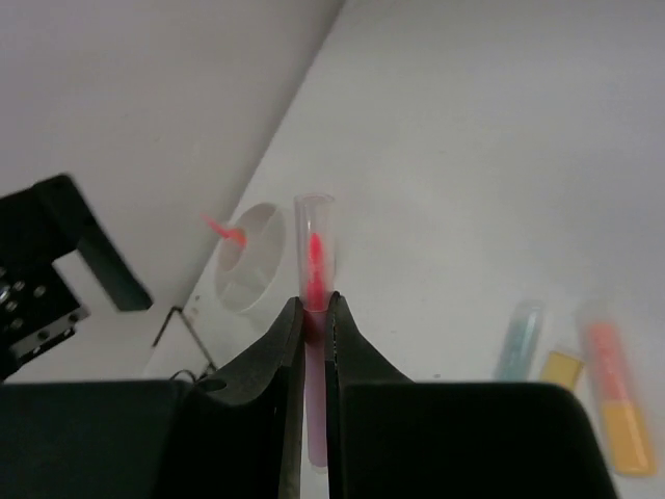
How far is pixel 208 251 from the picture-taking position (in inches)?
31.71

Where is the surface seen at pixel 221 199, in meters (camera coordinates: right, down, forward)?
(-0.215, -0.102, 0.785)

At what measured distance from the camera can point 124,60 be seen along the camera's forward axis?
2.044ft

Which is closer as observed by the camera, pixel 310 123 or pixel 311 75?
pixel 310 123

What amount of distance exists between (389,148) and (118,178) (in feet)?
1.472

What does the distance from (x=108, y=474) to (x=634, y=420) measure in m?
0.333

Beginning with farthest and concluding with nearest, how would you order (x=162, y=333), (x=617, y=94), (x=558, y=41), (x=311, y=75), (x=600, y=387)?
1. (x=162, y=333)
2. (x=311, y=75)
3. (x=558, y=41)
4. (x=617, y=94)
5. (x=600, y=387)

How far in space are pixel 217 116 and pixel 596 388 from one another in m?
0.681

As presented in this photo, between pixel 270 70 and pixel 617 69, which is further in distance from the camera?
pixel 270 70

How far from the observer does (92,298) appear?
0.716 m

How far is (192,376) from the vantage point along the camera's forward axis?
68.0 centimetres

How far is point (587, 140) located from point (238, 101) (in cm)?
57.7

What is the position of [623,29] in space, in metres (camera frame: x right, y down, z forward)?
(0.267, -0.205, 0.374)

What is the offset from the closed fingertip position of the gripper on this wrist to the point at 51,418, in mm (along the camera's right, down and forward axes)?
(-17, -6, -117)

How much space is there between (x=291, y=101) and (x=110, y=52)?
313 millimetres

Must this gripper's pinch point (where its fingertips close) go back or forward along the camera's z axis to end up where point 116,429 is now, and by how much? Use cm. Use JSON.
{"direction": "back", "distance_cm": 11.8}

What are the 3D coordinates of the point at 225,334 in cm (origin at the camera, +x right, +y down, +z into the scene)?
(-17.5, 13.2, 66.1)

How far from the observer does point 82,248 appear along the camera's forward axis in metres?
0.265

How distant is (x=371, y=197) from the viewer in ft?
1.748

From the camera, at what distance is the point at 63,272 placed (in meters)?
0.675

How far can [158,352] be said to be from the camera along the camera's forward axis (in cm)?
79.7

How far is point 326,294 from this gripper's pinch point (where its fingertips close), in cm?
1.6

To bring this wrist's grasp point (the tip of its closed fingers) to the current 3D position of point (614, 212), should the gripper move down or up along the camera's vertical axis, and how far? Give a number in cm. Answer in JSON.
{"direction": "up", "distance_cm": 5.1}

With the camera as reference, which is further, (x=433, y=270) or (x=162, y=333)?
(x=162, y=333)

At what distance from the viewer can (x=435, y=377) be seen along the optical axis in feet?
1.278

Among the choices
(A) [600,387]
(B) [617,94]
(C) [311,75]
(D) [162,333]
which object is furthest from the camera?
(D) [162,333]

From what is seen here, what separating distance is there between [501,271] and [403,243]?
122mm
